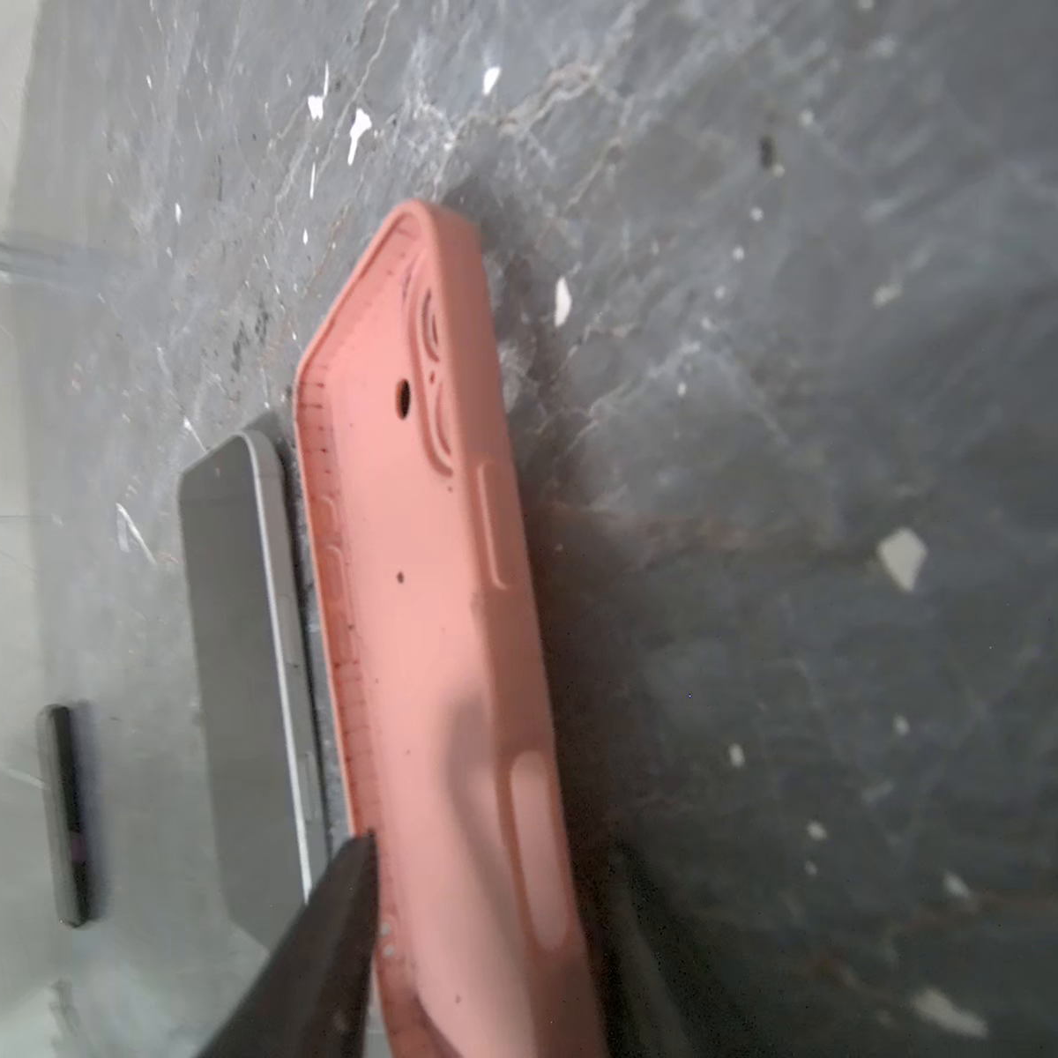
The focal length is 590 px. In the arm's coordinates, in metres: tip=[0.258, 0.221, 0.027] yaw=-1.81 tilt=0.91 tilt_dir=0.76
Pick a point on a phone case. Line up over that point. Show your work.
Phone case: pixel (420, 560)
Going straight down, the gripper lands at: (508, 853)
Error right in the image: about -0.025 m
Error up in the image: about 0.044 m
Image right, in the arm's axes = (cos(yaw), sin(yaw)) = (cos(-1.81), sin(-1.81)) = (-0.237, -0.972)
Image up, in the arm's axes = (-sin(yaw), cos(yaw)) = (0.972, -0.237)
Move = error right * image right + error up * image up = -0.025 * (-0.237, -0.972) + 0.044 * (0.972, -0.237) = (0.049, 0.014) m
Target = tip + move = (0.258, 0.221) + (0.049, 0.014) = (0.307, 0.235) m
Distance to move = sqrt(0.049^2 + 0.014^2) = 0.051 m
Lined up before moving (within 0.02 m)? 0.051 >= 0.02, so no
